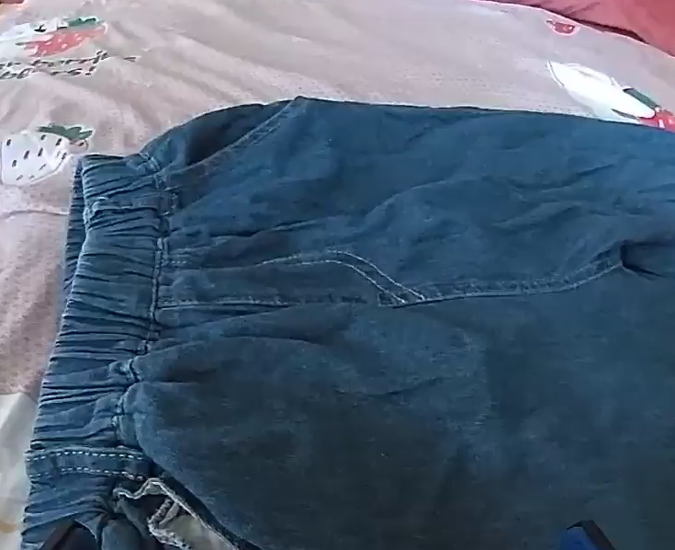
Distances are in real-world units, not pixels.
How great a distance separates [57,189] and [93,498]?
20.3 cm

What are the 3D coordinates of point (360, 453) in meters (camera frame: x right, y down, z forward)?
(0.007, 0.052, 0.159)

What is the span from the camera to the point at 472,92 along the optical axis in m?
0.429

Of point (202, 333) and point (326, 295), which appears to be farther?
point (326, 295)

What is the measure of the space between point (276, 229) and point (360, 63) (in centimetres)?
26.1

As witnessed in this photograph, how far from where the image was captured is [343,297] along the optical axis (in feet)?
0.731

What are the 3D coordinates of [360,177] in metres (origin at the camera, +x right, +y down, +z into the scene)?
(0.012, -0.051, 0.289)

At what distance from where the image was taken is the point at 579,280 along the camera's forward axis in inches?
9.48

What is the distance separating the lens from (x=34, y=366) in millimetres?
192

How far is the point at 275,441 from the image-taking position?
0.155m

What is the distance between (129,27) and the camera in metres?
0.516

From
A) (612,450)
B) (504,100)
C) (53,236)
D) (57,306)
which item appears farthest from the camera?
(504,100)

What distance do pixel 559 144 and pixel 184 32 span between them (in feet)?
1.159

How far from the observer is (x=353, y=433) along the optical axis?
166mm

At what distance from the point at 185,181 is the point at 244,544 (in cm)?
18.7

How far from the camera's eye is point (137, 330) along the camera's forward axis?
0.188 metres

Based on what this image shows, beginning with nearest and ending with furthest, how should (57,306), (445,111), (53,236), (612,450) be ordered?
(612,450) < (57,306) < (53,236) < (445,111)

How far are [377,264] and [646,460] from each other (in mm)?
133

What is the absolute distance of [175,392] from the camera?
6.41 inches

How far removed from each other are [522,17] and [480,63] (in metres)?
0.211

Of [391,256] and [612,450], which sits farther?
[391,256]

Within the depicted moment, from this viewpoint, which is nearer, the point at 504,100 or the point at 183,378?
the point at 183,378

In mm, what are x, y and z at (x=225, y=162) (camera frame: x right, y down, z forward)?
(-56, -58, 279)
